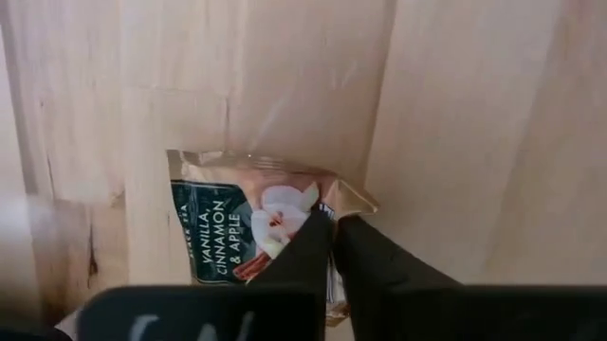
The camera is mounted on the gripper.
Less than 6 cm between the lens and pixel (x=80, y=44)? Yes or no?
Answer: no
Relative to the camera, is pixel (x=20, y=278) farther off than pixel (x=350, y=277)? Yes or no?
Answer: yes
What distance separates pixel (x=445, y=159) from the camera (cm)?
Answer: 10.2 cm
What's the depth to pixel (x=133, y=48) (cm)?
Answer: 10.5 cm
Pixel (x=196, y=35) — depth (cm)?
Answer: 10.1 cm
